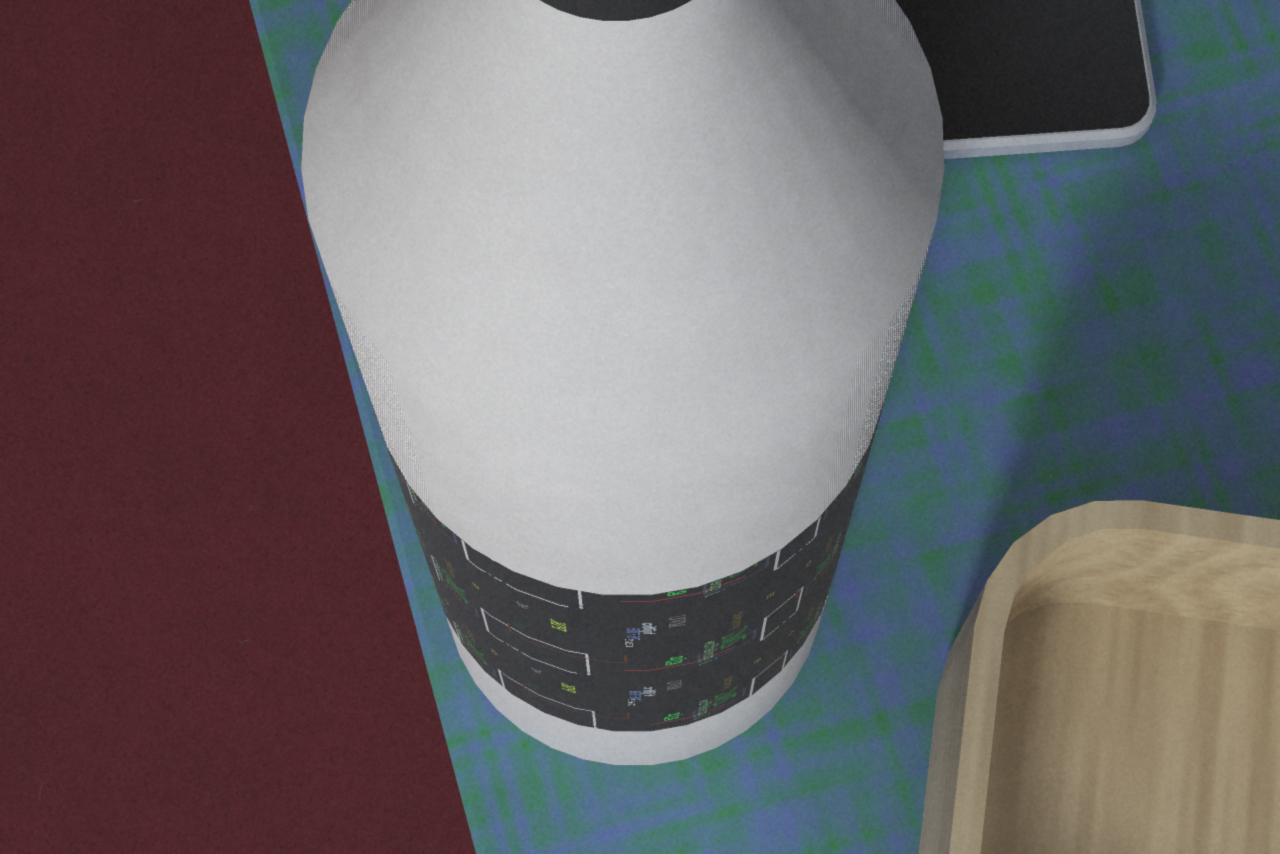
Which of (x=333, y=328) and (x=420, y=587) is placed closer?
(x=420, y=587)

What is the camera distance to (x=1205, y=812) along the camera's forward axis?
520 millimetres

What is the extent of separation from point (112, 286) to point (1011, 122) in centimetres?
104.1

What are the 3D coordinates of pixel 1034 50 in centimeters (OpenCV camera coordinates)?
(9.7, -9.2, 57.4)

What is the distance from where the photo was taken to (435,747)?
1419 millimetres

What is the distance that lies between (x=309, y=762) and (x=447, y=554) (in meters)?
1.040

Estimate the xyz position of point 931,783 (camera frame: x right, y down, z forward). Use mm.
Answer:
(64, 78, 514)

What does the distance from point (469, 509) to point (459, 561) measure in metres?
0.045

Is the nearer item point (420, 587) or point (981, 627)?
point (981, 627)

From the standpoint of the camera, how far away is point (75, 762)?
4.648 feet

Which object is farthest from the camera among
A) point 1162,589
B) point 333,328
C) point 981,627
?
point 333,328

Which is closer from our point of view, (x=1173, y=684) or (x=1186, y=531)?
(x=1186, y=531)

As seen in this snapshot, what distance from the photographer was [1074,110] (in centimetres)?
56.9

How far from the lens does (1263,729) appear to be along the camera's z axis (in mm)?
526

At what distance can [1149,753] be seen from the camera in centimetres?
52.4

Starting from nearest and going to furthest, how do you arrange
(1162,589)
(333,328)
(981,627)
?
1. (981,627)
2. (1162,589)
3. (333,328)

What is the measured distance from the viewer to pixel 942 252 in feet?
1.857

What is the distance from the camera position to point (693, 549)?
358 millimetres

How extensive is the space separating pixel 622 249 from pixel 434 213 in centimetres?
2.5

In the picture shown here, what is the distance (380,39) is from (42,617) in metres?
1.208

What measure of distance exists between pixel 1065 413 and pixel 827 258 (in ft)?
0.877

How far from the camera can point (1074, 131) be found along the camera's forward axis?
22.33 inches

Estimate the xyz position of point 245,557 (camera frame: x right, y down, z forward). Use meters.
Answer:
(-0.246, 0.081, 1.457)
